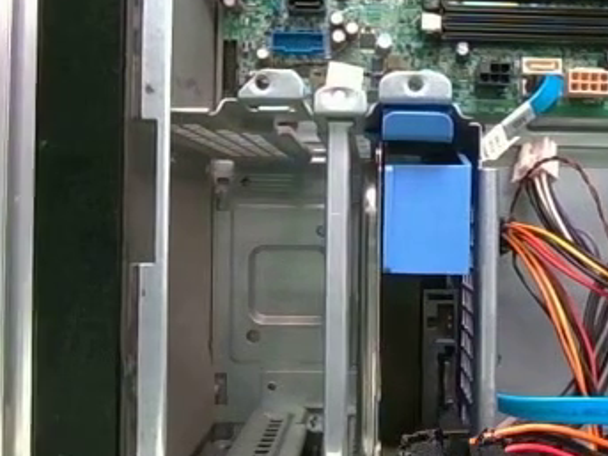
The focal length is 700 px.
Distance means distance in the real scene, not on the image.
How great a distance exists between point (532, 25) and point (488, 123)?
4.6 centimetres

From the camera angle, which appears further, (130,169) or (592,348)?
(592,348)

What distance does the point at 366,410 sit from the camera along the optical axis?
0.17 metres

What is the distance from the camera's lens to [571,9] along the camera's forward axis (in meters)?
0.29

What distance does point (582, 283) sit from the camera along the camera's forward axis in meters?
0.24

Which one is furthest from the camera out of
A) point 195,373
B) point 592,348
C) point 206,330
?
point 206,330

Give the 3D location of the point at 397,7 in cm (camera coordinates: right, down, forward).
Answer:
(4.1, -9.6, 30.0)

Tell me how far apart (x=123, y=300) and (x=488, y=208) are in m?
0.09

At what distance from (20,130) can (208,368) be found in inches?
5.45

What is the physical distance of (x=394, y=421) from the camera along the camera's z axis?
0.561ft

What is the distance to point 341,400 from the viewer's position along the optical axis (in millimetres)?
171

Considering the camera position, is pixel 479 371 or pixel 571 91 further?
pixel 571 91

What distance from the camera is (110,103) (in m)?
0.15

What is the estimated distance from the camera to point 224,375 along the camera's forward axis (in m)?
0.32

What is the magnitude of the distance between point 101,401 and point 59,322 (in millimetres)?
19

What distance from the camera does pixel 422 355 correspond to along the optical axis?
0.557 ft

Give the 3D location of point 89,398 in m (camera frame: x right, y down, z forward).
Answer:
(-0.044, 0.036, 0.155)

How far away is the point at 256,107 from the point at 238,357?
17.5 centimetres

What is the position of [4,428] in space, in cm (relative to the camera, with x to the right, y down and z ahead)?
(-13.4, 9.0, 33.9)

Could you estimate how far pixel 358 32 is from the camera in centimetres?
30.1

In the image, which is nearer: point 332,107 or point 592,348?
point 332,107

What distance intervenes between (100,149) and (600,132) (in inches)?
9.09

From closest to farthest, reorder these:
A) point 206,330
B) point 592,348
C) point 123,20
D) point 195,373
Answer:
point 123,20 < point 592,348 < point 195,373 < point 206,330
